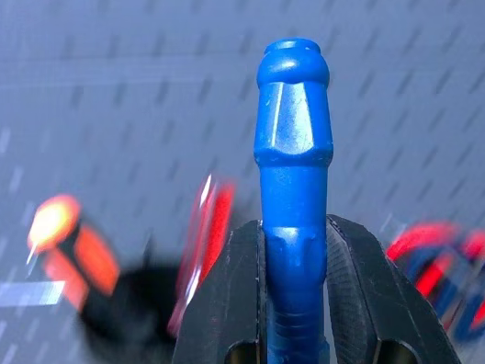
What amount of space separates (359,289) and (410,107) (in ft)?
0.749

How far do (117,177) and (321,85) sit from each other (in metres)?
0.199

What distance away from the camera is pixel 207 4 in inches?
8.90

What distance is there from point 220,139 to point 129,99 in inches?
2.56

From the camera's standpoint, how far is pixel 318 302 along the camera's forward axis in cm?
9.4

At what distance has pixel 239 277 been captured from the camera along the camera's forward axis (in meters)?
0.072

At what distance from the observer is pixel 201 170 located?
0.853 ft

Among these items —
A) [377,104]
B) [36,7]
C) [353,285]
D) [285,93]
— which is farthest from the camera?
[377,104]

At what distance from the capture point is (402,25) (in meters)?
0.239

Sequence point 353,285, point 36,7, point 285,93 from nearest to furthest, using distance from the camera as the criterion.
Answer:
point 353,285 → point 285,93 → point 36,7

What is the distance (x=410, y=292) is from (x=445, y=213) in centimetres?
26.4

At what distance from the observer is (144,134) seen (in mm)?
251

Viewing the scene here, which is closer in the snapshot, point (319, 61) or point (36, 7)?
point (319, 61)

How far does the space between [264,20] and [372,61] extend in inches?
3.10

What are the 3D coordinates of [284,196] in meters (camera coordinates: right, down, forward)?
(0.010, 0.004, 0.089)

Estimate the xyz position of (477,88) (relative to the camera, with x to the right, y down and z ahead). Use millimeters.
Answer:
(173, -69, 258)

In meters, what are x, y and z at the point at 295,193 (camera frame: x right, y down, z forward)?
(0.013, 0.003, 0.088)

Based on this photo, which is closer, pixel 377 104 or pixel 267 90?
pixel 267 90

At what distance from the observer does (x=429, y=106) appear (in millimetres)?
260

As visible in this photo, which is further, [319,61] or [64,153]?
[64,153]

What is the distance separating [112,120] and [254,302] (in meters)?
0.212

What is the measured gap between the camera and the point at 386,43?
0.242 metres

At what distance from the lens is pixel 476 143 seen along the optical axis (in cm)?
27.3
